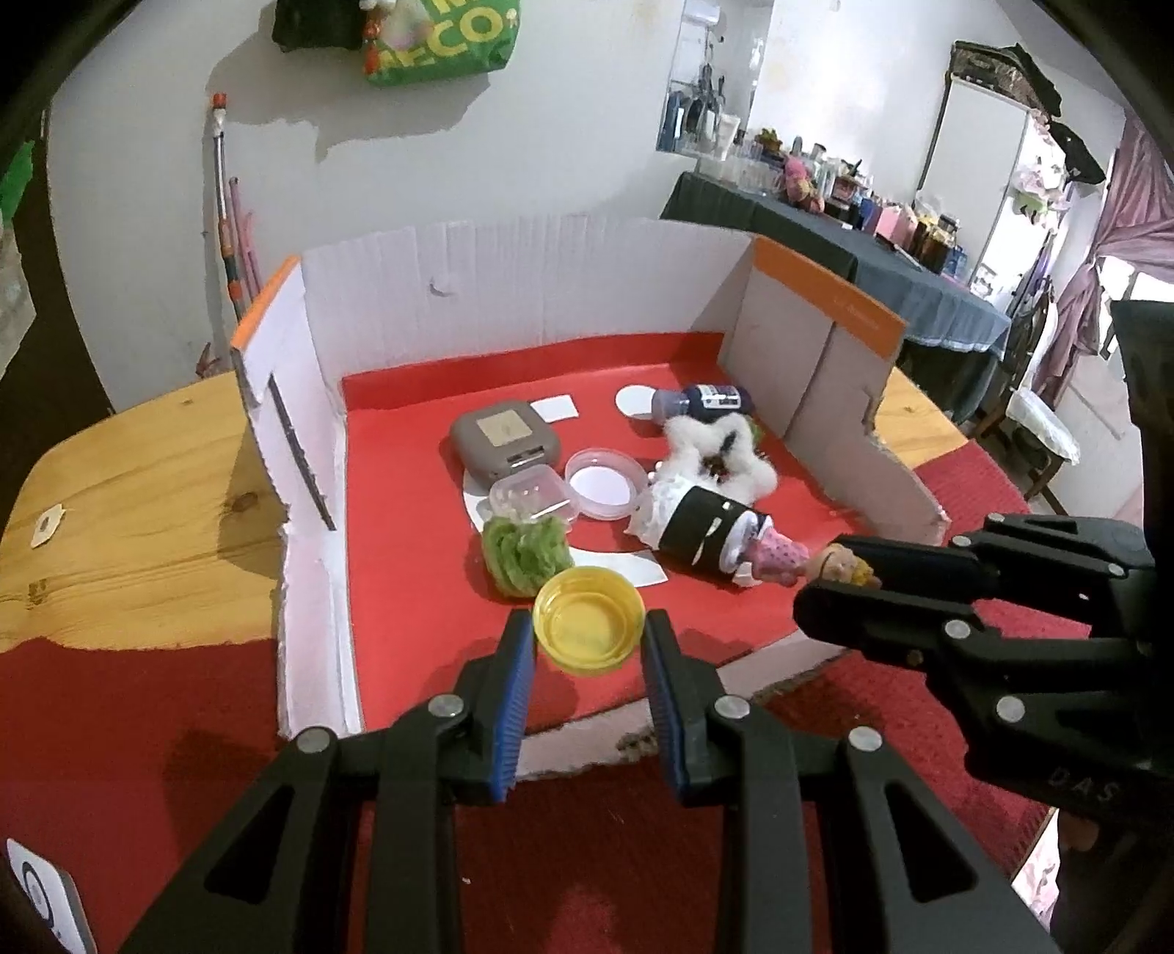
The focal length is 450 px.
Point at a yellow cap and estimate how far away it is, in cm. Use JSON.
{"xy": [588, 623], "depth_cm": 12.2}
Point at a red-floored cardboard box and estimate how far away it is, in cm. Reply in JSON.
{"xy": [513, 265], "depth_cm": 22.1}
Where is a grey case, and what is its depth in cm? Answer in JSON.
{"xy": [505, 438], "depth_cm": 21.7}
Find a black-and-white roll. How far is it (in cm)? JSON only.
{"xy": [704, 535], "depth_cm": 18.7}
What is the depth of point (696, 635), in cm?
17.8
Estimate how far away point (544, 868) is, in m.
0.12
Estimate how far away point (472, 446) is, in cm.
21.1
